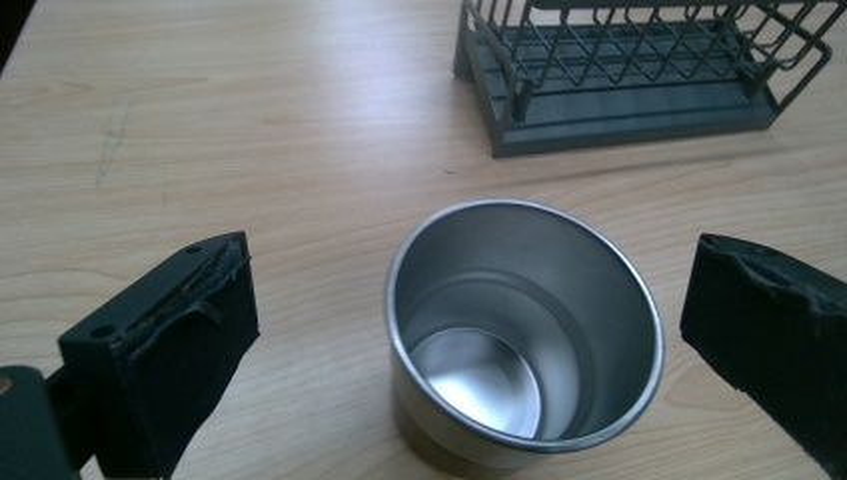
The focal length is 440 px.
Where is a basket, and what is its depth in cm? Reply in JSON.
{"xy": [640, 69], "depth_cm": 30.4}
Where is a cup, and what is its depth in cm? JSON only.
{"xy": [522, 335], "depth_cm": 18.4}
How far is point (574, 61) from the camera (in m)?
0.301
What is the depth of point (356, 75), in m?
0.322
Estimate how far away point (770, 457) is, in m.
0.184
